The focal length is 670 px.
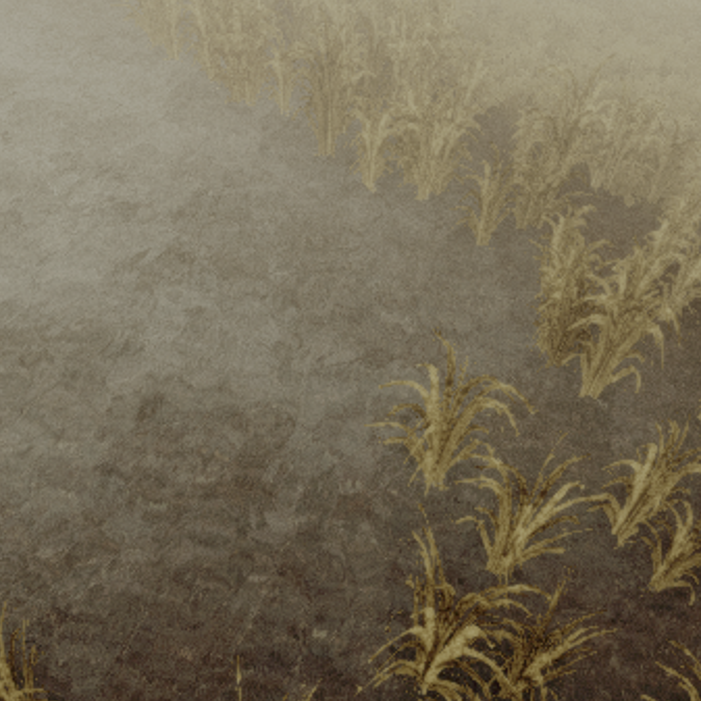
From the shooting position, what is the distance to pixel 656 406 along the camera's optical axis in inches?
275

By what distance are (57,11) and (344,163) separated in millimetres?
6124

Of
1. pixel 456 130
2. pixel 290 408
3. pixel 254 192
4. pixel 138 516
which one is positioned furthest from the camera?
pixel 254 192

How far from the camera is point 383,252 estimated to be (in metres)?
8.30

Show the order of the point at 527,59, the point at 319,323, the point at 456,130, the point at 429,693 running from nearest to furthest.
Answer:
the point at 429,693
the point at 319,323
the point at 456,130
the point at 527,59

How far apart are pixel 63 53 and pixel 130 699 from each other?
9.34m

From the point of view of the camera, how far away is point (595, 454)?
663cm

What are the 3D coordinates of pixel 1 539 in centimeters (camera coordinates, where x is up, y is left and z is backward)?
(-141, 267, -609)

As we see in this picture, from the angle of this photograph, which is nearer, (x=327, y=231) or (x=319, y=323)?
(x=319, y=323)

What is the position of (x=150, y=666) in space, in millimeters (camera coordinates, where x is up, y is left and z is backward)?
(-2207, 1361, -5520)

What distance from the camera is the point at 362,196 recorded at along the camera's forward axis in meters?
8.95

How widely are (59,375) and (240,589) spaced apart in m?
2.81

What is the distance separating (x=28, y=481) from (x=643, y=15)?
1415cm

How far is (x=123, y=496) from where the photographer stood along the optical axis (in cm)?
632

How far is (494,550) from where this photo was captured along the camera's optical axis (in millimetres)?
5597

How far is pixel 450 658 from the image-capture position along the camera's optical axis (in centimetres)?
458

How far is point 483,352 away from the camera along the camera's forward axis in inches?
291

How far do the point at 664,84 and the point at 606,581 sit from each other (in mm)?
9094

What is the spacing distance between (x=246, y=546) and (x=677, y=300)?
5.39 metres

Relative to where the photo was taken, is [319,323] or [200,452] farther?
[319,323]

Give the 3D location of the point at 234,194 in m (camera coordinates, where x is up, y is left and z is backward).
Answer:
(2.08, 1.47, -8.85)

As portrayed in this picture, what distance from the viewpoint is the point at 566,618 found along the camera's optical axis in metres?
5.69

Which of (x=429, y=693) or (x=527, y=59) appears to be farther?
(x=527, y=59)
